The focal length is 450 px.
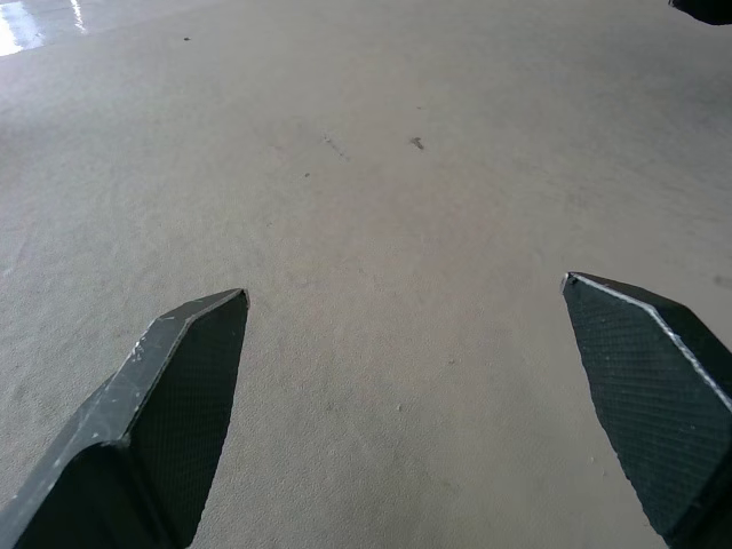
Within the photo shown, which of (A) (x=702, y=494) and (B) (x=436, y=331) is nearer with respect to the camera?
(A) (x=702, y=494)

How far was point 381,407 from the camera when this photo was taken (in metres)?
0.118

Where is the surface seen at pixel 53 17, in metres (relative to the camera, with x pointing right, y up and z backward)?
(-0.180, 0.149, -0.256)

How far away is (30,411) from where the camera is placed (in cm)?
10.9

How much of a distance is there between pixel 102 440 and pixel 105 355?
75 mm

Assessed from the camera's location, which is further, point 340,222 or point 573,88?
point 573,88

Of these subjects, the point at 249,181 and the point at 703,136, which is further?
the point at 703,136

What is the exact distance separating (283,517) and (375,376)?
0.137 ft

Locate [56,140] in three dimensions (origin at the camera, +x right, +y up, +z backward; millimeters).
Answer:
(-126, 55, -181)

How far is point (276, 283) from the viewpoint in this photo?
142 mm

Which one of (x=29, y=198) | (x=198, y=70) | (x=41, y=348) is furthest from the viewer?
(x=198, y=70)

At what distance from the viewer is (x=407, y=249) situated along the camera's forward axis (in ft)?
0.514

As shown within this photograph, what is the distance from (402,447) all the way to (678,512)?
6.0cm

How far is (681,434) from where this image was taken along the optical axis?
0.065 metres

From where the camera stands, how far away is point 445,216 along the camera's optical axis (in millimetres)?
170

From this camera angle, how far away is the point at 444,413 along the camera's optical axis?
0.118 meters

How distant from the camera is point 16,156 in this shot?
172mm

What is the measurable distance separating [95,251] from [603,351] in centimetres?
14.7

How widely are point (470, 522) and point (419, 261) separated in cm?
8.1

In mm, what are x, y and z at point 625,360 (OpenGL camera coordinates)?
(46, -15, -79)

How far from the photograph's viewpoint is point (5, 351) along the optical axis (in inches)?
4.65

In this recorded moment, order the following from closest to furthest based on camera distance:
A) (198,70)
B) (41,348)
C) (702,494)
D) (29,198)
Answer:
(702,494), (41,348), (29,198), (198,70)

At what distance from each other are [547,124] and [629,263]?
0.310 ft
